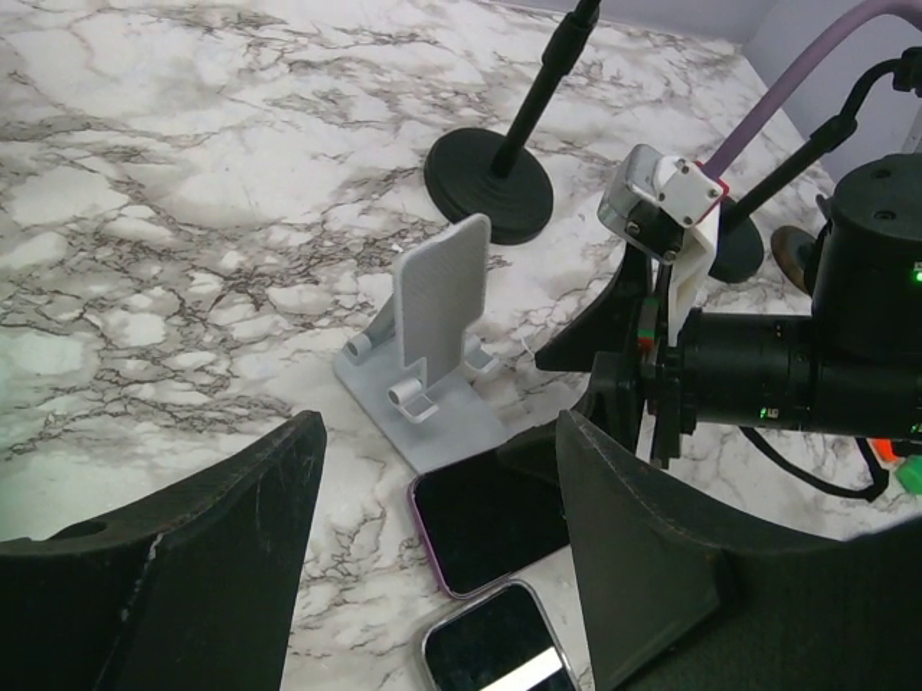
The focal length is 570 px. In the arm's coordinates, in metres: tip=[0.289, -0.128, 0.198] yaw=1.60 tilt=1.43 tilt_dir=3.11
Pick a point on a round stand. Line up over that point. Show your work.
Round stand: pixel (516, 200)
Going straight down, the gripper lands at: (324, 557)
Error right in the picture ≈ 0.112 m
Error up in the picture ≈ 0.277 m
Picture right, in the arm's axes = (cos(yaw), sin(yaw)) = (cos(1.60), sin(1.60)) = (-0.029, 1.000)
Picture up, in the arm's axes = (-sin(yaw), cos(yaw)) = (-1.000, -0.029)
Move = error right * picture right + error up * picture up = 0.112 * (-0.029, 1.000) + 0.277 * (-1.000, -0.029) = (-0.280, 0.104) m
New position = tip + move = (0.289, -0.128) + (-0.280, 0.104) = (0.009, -0.024) m
Distance to move = sqrt((-0.280)^2 + 0.104^2) = 0.299 m
Lined up to begin with (within 0.02 m)? 0.299 >= 0.02, so no
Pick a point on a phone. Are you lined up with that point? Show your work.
Phone: pixel (491, 518)
Going straight down, the gripper lands at: (324, 557)
Error right in the picture ≈ 0.091 m
Error up in the picture ≈ 0.025 m
Picture right, in the arm's axes = (cos(yaw), sin(yaw)) = (cos(1.60), sin(1.60)) = (-0.029, 1.000)
Picture up, in the arm's axes = (-sin(yaw), cos(yaw)) = (-1.000, -0.029)
Move = error right * picture right + error up * picture up = 0.091 * (-0.029, 1.000) + 0.025 * (-1.000, -0.029) = (-0.028, 0.090) m
New position = tip + move = (0.289, -0.128) + (-0.028, 0.090) = (0.261, -0.038) m
Distance to move = sqrt((-0.028)^2 + 0.090^2) = 0.094 m
Lined up (within 0.02 m)? 0.094 >= 0.02, so no
